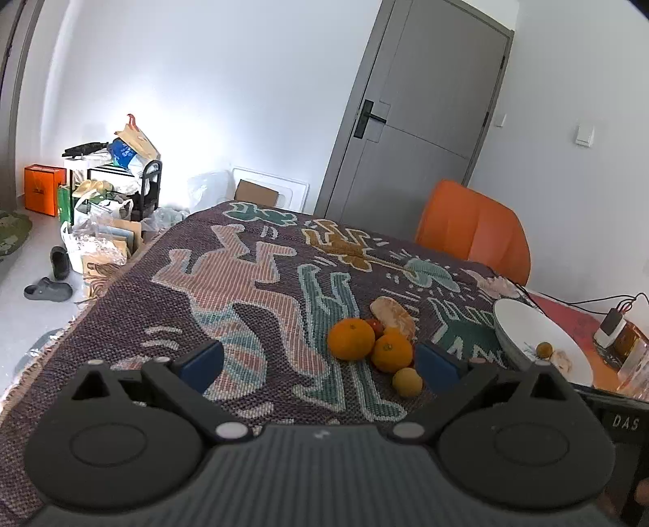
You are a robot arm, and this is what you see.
Taking depth into account, what's the distance between the surface at x=235, y=78 and the surface at x=295, y=255 in metres? Roughly is fine.
Answer: 1.5 m
Please determine how far apart the surface at x=364, y=54 and the surface at x=477, y=118 are. Use metres. Roughly is fine.
Answer: 0.8 m
Checking: how far is the surface at x=476, y=178 from my camera right now in metres? Roughly is fine.
Answer: 1.6 m
